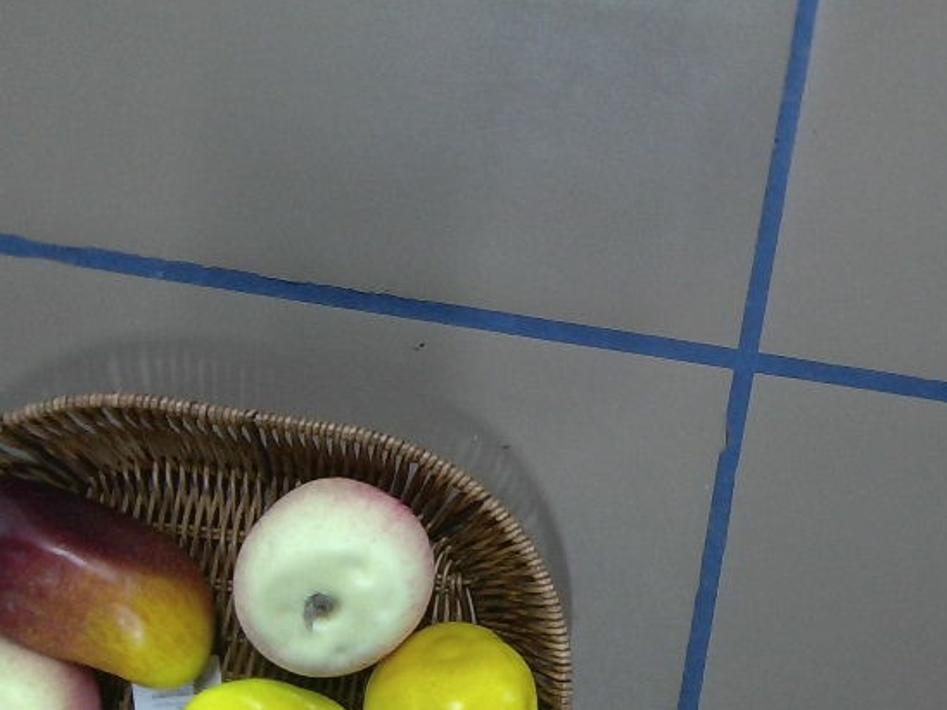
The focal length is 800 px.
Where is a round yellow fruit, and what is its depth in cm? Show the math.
Position in the image: (451, 702)
Edges: (365, 701), (536, 701)
Size in the image = 536 − 365 = 171 px
True size ≈ 7.0 cm
Depth = focal length × true size / size in the image = 800 × 7.0 / 171 = 32.7 cm
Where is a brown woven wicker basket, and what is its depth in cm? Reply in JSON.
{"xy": [194, 469], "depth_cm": 37.4}
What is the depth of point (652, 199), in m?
0.39
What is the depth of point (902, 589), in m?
0.40
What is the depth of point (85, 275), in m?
0.39
